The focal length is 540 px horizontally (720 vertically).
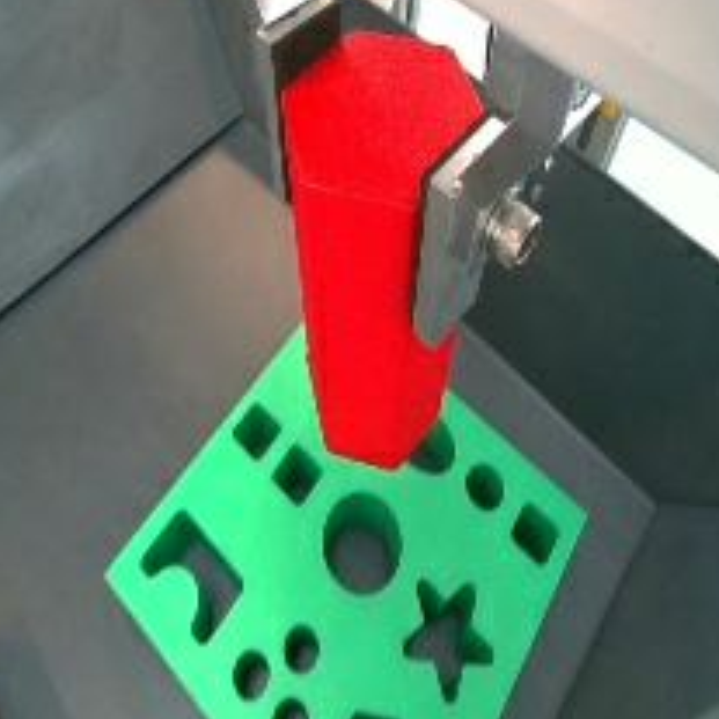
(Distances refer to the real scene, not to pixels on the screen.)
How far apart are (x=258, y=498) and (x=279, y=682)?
0.292 ft

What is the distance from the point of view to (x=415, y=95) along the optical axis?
0.433 ft

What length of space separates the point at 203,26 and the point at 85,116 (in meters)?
0.145

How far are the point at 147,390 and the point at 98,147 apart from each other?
0.195 meters

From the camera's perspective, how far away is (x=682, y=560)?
1.272 feet

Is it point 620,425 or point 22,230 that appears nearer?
point 620,425

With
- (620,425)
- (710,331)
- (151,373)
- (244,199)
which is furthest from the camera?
(244,199)

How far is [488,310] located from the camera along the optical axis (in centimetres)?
46.9

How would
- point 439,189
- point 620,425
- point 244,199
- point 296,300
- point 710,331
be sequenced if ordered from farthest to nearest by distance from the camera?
point 244,199
point 296,300
point 620,425
point 710,331
point 439,189

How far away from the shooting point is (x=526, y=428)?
1.497ft

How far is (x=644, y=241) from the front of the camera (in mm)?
357

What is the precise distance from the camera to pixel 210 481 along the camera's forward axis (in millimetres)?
373

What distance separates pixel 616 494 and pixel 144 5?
553mm

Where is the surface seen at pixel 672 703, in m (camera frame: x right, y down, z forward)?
(0.188, 0.155, 0.332)

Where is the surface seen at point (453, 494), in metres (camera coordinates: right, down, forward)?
(0.065, 0.070, 0.378)

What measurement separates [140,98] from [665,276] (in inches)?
18.80

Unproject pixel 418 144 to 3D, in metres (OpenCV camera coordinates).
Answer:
(0.014, -0.037, 0.124)

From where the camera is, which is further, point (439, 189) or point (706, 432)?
point (706, 432)

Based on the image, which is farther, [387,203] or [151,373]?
[151,373]

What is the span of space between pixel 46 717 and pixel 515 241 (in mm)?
394

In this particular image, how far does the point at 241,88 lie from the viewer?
0.575 meters

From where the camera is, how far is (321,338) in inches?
6.13

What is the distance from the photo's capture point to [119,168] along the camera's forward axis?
51.8 cm
